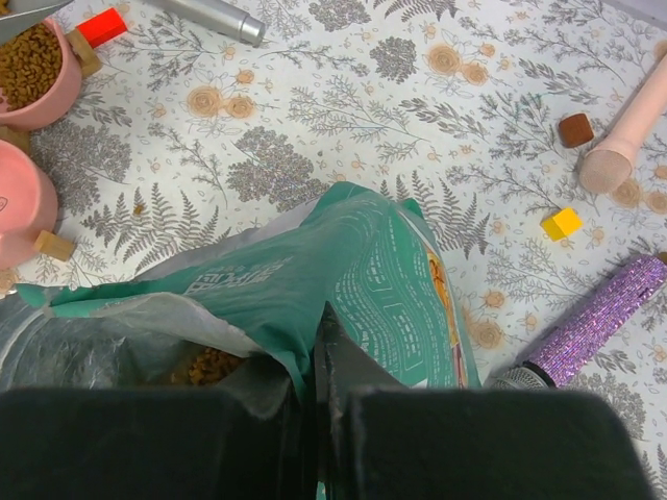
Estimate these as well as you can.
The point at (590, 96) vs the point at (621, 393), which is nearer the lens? the point at (621, 393)
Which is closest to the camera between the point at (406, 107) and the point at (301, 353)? the point at (301, 353)
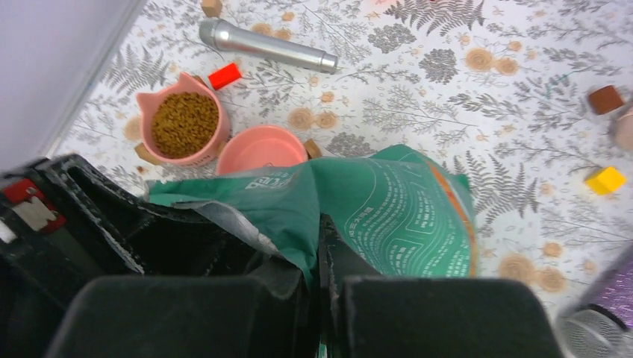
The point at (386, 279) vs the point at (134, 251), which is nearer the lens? the point at (386, 279)
